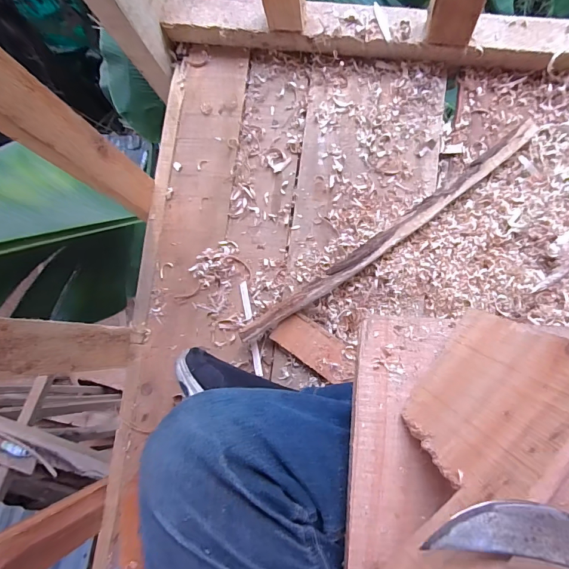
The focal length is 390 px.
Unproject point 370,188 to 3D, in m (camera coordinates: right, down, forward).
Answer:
(0.112, -0.123, 0.490)

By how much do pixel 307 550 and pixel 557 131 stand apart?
0.531 metres

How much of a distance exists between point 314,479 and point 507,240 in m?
0.358

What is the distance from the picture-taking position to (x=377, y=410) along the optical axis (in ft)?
0.969

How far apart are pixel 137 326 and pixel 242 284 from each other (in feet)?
0.474

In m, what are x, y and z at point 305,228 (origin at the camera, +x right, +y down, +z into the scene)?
(0.029, -0.073, 0.499)

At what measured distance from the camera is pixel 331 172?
0.500 m

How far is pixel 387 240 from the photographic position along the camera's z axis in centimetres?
45.9

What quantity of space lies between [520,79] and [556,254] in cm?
22.9

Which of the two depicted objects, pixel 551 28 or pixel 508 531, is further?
pixel 551 28

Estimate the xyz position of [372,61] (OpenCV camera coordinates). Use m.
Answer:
(0.118, -0.293, 0.504)

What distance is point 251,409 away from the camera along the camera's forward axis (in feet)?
0.996

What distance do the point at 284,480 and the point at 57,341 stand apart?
0.264 metres

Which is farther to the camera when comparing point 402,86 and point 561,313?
point 402,86

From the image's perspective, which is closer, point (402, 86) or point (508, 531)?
point (508, 531)

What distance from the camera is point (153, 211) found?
525 millimetres

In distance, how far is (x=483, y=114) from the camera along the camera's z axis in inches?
18.94

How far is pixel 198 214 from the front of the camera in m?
0.519

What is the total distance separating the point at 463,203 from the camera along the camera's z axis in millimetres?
469

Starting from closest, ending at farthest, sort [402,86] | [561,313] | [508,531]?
[508,531] → [561,313] → [402,86]

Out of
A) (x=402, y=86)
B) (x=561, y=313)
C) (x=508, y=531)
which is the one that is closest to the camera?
(x=508, y=531)

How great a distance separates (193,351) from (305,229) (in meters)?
0.204

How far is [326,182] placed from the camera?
0.499 metres
